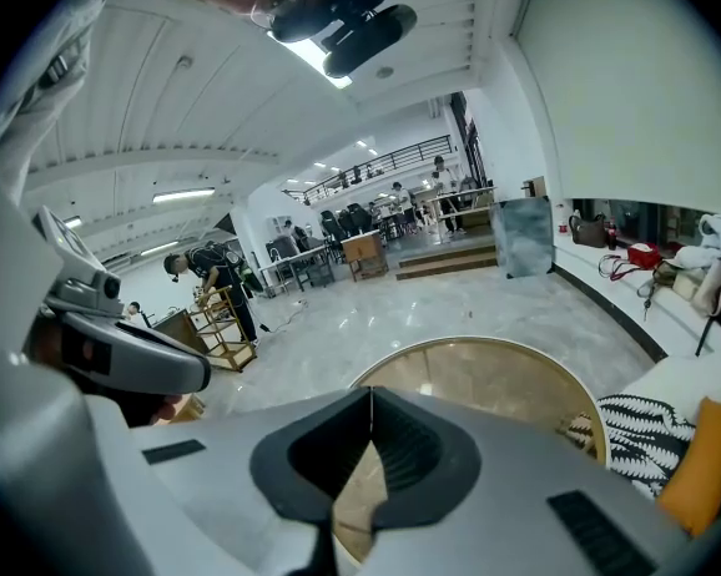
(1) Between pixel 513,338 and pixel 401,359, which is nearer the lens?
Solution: Pixel 401,359
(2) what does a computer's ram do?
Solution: it holds the data and programs the computer is using right now so it can get to them quickly.
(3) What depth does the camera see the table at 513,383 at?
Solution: 0.40m
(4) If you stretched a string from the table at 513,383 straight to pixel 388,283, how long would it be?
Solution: 2.27m
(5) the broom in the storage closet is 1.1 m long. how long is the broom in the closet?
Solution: it's 1.1 m long.
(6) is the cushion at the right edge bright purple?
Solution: no, it's orange.
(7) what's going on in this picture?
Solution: it's a wide, fisheye view past a gripper into a big bright room with a round table up close and a few people around desks and a cart further back.
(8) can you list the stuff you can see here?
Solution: there's a gripper, a round table, a patterned cushion, an orange cushion, a cart, some bags on a ledge, desks, chairs, a railing, ceiling lights and a few people.
